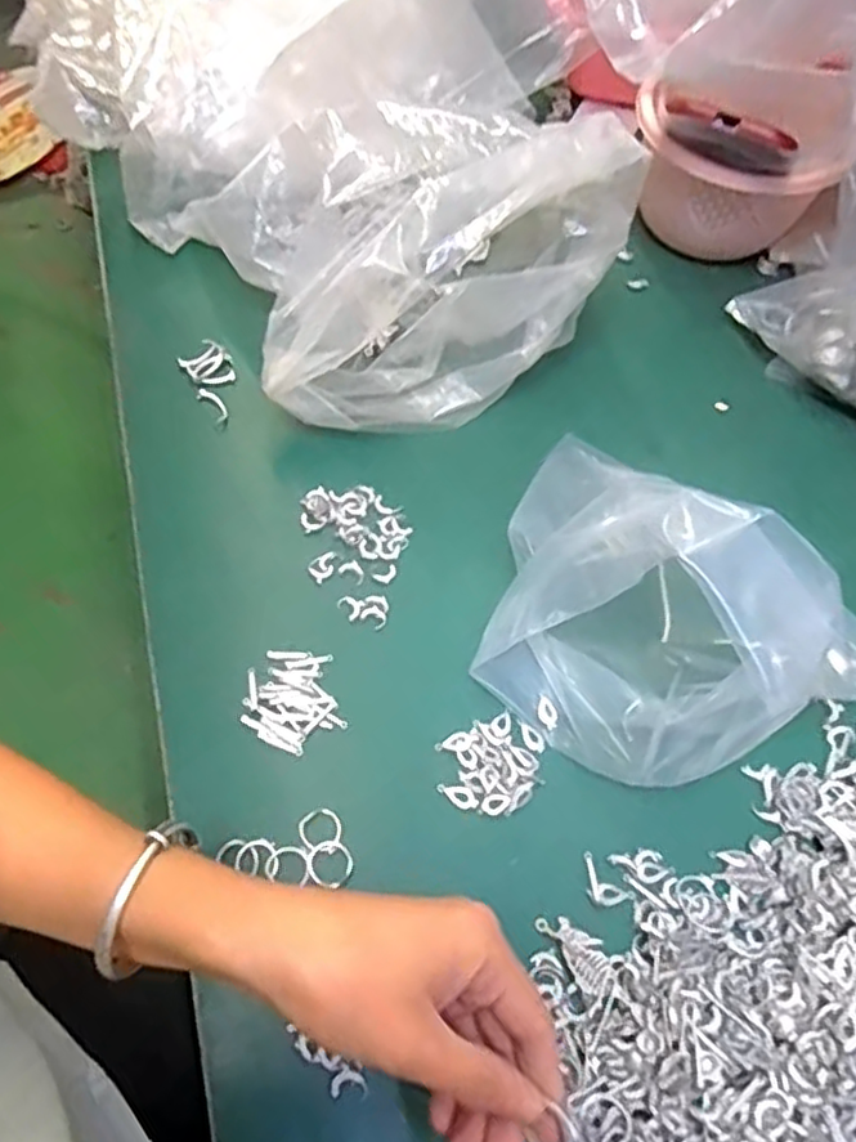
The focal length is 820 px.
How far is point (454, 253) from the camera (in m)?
0.427
